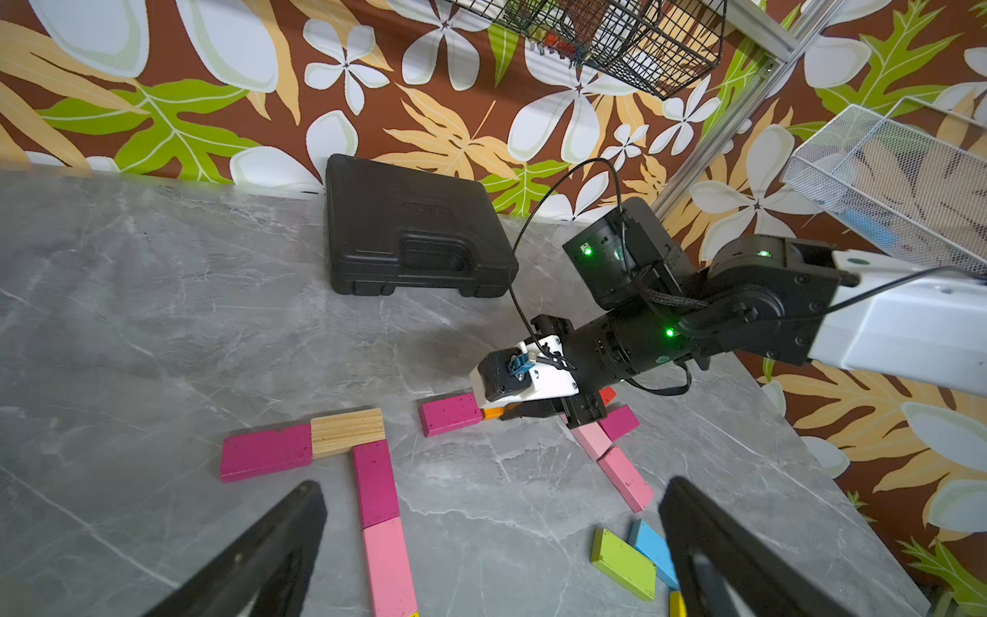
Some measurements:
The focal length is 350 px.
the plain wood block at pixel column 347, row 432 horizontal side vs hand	left
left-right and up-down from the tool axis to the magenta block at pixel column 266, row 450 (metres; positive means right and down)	[-0.18, 0.13]
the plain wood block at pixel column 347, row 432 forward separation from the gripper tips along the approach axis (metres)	0.16
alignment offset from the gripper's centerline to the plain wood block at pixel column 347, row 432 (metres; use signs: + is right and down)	[-0.13, 0.14]
